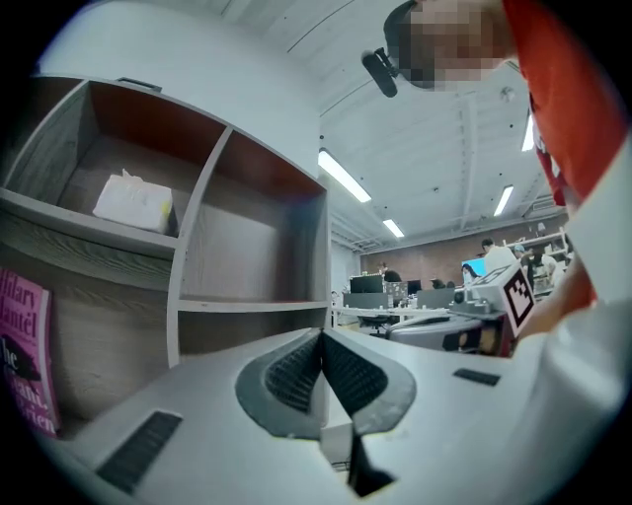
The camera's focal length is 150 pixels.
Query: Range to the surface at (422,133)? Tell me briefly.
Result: About 1.43 metres.
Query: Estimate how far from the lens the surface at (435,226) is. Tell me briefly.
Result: Maybe 3.96 metres.
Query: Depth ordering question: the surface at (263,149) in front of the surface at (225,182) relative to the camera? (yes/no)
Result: Yes
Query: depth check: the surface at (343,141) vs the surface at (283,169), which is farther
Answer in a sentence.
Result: The surface at (343,141) is more distant.
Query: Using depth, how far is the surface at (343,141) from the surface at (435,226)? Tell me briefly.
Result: About 4.11 metres, straight-line.
